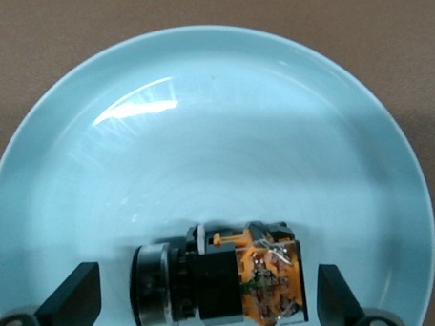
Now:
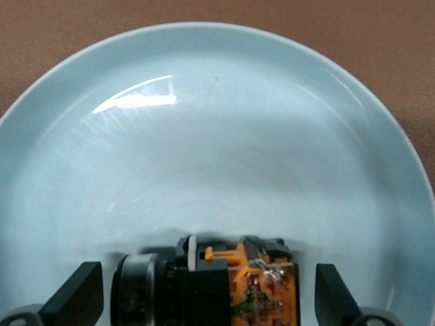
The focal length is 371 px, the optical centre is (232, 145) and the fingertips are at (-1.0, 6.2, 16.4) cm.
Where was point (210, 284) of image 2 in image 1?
[219, 265]
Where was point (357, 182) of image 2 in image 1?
[354, 170]
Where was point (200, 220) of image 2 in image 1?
[207, 210]
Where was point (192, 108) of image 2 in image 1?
[192, 106]
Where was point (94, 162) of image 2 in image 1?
[106, 162]
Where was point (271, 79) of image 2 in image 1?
[265, 75]
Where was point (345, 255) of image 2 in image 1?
[345, 237]
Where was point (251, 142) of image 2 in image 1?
[250, 135]
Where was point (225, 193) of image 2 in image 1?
[229, 183]
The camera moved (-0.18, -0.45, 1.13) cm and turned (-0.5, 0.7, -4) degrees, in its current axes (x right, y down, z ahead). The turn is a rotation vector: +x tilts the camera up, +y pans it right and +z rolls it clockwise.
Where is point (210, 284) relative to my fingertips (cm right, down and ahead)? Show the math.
Match in image 1: (219, 265)
Lens distortion: small
With the camera's turn undone = (219, 265) rotated by (0.5, -0.7, 4) degrees = (206, 260)
Parallax in y = 260 - 284 = -24 px
Pixels from centre = 260 - 145 = 115 px
Depth = (focal length * move down - pixels from centre * move ahead) / parallax = (371 * (-0.45) - 115 * 1.13) / (-24) = (-166.95 - 129.95) / (-24) = -296.9 / (-24) = 12.4 cm
Right of the camera = (x - centre x) * depth / focal length = (210 - 232) * 12.4 / 371 = -0.7 cm
Down from the camera = (y - centre y) * depth / focal length = (284 - 145) * 12.4 / 371 = 4.6 cm
Offset = (right, down, depth) - fingertips = (-0.7, 4.6, 12.4) - (-1.0, 6.2, 16.4) = (0.3, -1.6, -4.0) cm
Between the fingers? no
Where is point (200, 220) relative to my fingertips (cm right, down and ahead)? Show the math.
Match in image 1: (207, 210)
Lens distortion: small
With the camera's turn undone = (207, 210) rotated by (0.5, -0.7, 4) degrees = (198, 205)
Parallax in y = 205 - 220 = -15 px
Pixels from centre = 205 - 145 = 60 px
Depth = (focal length * move down - pixels from centre * move ahead) / parallax = (371 * (-0.45) - 60 * 1.13) / (-15) = (-166.95 - 67.8) / (-15) = -234.75 / (-15) = 15.7 cm
Right of the camera = (x - centre x) * depth / focal length = (200 - 232) * 15.7 / 371 = -1.4 cm
Down from the camera = (y - centre y) * depth / focal length = (220 - 145) * 15.7 / 371 = 3.2 cm
Offset = (right, down, depth) - fingertips = (-1.4, 3.2, 15.7) - (-1.0, 6.2, 16.4) = (-0.4, -3.0, -0.7) cm
Between the fingers? no
